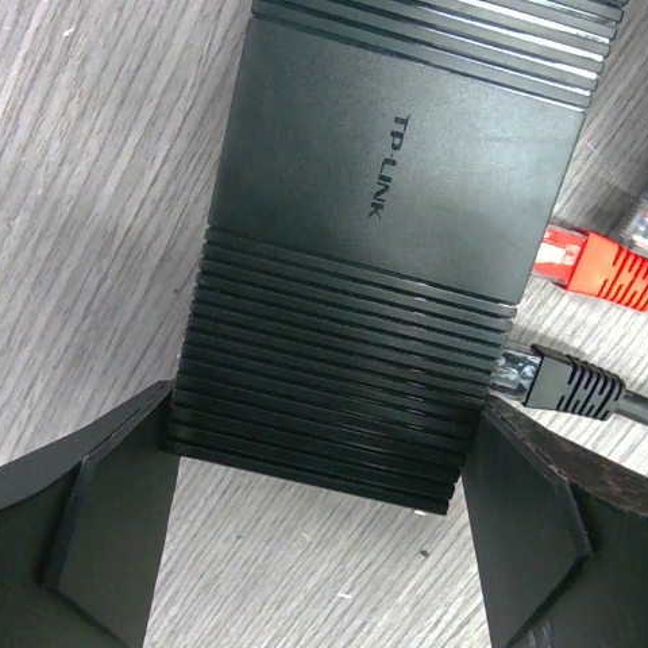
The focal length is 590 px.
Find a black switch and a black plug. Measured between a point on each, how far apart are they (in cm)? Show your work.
Black switch: at (351, 270), depth: about 11.5 cm
Black plug: at (563, 382), depth: about 13.2 cm
Difference across the image: about 5.4 cm
Depth difference = 13.2 - 11.5 = 1.7 cm
Distance = sqrt(difference across the image^2 + depth difference^2) = sqrt(5.4^2 + 1.7^2) = 5.7 cm
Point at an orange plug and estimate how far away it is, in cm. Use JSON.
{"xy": [598, 265], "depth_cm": 12.7}
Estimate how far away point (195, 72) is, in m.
0.13
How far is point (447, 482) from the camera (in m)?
0.13
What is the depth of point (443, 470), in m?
0.13
